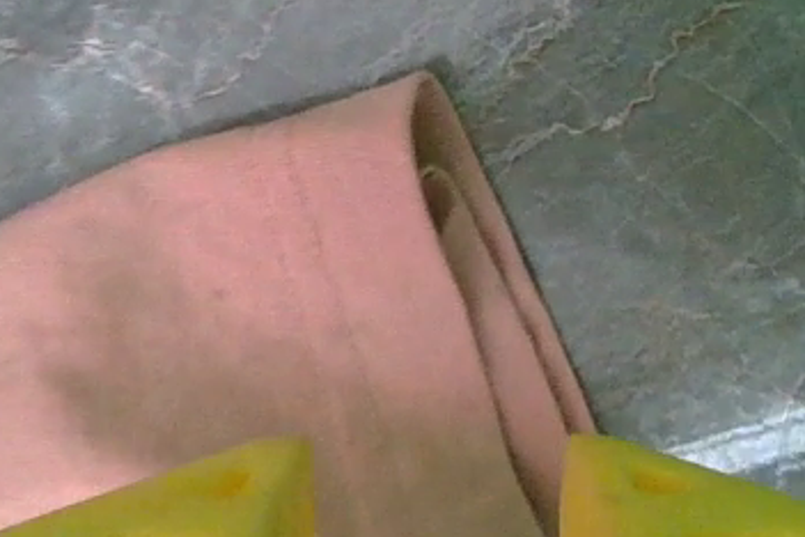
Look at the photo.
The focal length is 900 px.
Relative to the jaws, the side-to-side position of the cloth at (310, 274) is 1.9 centimetres left.
From the look of it, the cloth is 13.8 centimetres from the camera.
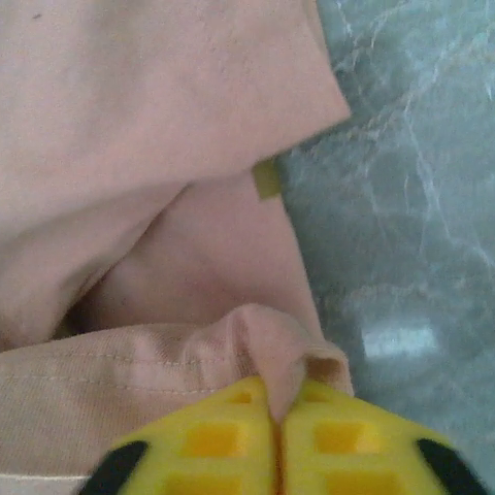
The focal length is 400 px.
Relative to the jaws, the side-to-side position of the cloth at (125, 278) is 5.2 centimetres left.
From the look of it, the cloth is 13.5 centimetres from the camera.
